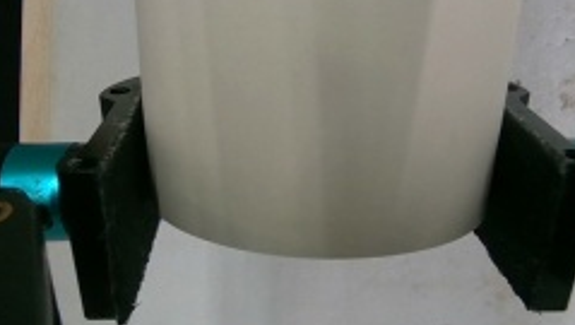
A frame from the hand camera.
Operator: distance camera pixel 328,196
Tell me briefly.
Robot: Maybe 72 millimetres.
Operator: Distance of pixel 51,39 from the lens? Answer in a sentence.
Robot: It's 170 millimetres away.
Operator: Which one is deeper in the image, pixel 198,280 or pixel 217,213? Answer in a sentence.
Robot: It would be pixel 198,280.
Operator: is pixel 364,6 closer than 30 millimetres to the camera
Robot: no
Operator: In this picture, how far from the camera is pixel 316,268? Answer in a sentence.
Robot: That's 167 millimetres.
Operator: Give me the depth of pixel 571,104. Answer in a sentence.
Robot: Its depth is about 172 millimetres.
